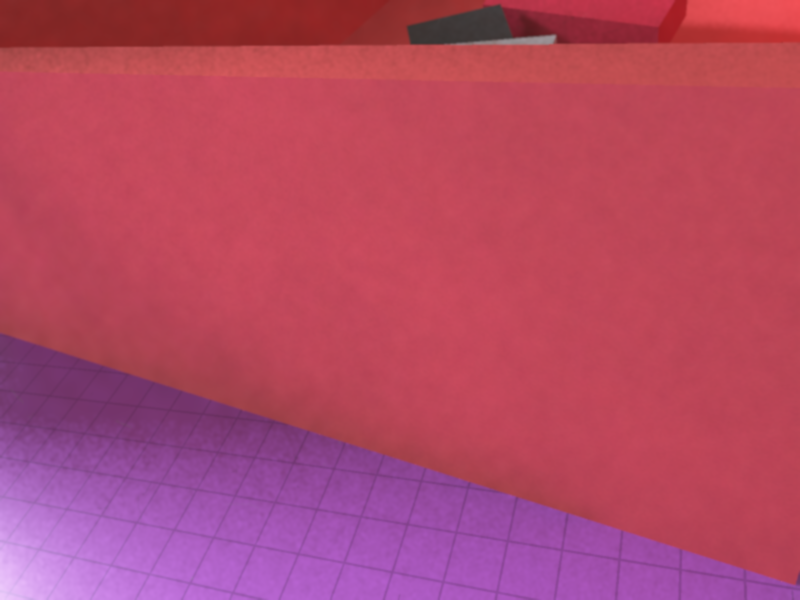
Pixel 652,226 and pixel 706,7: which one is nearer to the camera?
pixel 652,226

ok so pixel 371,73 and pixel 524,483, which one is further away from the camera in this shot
pixel 524,483

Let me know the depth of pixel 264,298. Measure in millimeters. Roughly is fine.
182 mm

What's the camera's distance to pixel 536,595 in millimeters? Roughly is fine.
170 mm

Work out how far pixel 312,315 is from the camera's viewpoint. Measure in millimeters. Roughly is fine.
177 mm

